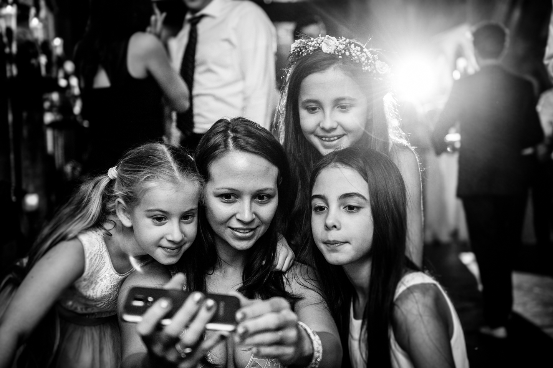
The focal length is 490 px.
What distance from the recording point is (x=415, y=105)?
4.00 m

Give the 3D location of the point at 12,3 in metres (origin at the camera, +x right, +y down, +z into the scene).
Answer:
(-1.89, -1.29, 3.53)

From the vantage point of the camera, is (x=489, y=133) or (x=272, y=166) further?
(x=489, y=133)

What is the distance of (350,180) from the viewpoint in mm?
1598

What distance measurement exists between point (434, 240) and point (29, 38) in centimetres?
571

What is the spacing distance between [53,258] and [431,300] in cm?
131

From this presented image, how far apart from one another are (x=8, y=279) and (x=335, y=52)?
5.37 ft

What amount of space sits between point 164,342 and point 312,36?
219cm

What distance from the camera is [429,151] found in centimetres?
619

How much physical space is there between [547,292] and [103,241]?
410cm

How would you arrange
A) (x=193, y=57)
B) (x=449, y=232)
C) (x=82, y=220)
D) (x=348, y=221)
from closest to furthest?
(x=348, y=221)
(x=82, y=220)
(x=193, y=57)
(x=449, y=232)

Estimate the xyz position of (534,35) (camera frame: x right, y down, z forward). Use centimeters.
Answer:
(289, -166, 552)

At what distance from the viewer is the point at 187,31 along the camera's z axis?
9.47ft

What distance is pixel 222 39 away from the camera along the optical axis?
9.18ft

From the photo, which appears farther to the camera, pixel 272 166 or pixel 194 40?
pixel 194 40

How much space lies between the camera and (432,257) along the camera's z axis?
6.13 meters

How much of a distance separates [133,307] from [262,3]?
2842 millimetres

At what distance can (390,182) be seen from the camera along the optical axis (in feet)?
5.34

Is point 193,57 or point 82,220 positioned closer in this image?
point 82,220

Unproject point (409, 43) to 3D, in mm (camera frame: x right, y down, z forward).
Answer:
(1796, -1884, 6629)

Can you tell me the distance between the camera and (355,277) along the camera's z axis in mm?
1678

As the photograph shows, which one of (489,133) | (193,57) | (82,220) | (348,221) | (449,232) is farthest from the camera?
(449,232)

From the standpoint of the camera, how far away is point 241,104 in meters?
2.90
